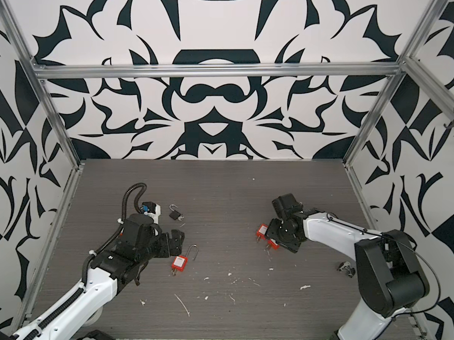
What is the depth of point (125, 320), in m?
0.833
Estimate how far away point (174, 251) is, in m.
0.754
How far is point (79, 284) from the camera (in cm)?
52.8
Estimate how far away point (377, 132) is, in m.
1.107
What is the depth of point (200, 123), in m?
1.143
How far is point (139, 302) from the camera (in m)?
0.865
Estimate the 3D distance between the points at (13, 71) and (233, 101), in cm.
73.5
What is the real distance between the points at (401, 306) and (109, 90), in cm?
103.1
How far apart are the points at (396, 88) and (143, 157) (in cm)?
98.9
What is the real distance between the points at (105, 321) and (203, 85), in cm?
83.5
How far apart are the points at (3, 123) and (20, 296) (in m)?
0.537
